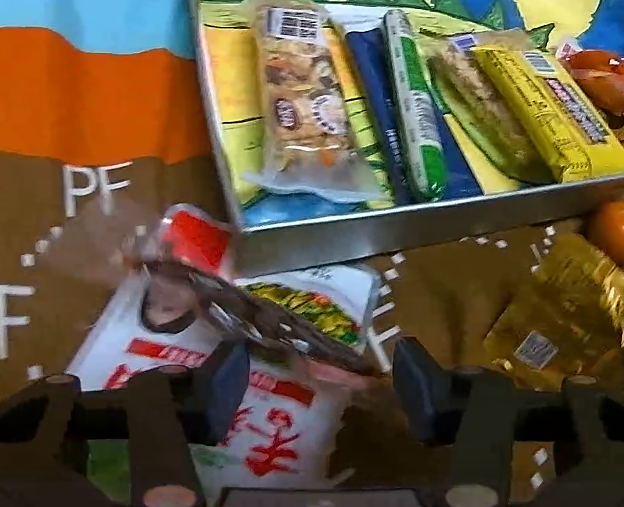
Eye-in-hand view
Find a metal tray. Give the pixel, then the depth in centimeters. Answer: (464,219), 20.7 cm
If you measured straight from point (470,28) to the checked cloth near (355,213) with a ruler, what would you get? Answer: not found
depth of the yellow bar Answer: 23.1 cm
